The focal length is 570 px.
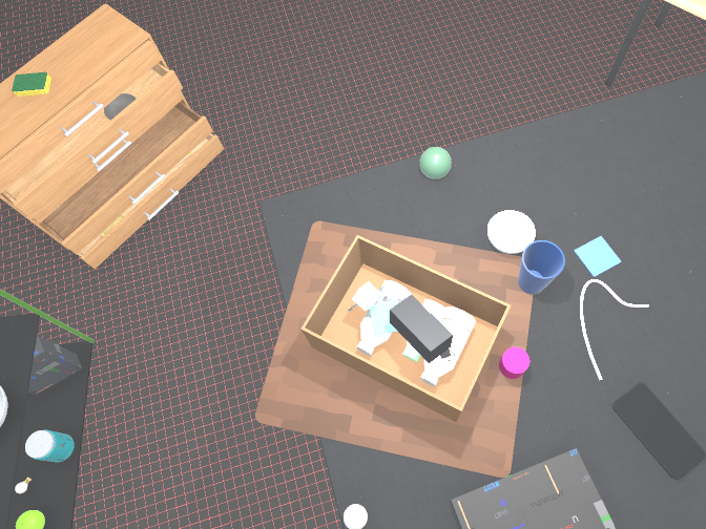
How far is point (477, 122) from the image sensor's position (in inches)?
84.43

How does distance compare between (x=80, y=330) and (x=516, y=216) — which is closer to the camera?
(x=516, y=216)

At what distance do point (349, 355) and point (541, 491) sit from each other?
39.1cm

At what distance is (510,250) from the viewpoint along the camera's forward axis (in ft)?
3.672

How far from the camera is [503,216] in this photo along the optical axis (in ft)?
3.719

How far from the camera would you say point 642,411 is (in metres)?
0.974

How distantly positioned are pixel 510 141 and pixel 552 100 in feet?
3.537

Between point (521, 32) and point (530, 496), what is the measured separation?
1.959 meters

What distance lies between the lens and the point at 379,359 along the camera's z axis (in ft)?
3.483

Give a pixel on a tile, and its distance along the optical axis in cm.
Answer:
(382,317), 102.7 cm

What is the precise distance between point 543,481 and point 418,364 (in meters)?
0.288

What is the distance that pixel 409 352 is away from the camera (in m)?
0.990

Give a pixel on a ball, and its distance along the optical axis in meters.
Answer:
(435,163), 1.154 meters

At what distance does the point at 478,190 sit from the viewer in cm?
118.9

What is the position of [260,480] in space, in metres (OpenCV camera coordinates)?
(-0.274, 0.641, 1.708)

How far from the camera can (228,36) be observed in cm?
243.1

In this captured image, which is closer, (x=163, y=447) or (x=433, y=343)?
(x=433, y=343)

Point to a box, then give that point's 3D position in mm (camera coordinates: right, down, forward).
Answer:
(420, 329), at (114, 108, 946)

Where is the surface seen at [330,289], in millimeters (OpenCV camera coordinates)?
(-39, 44, 1016)
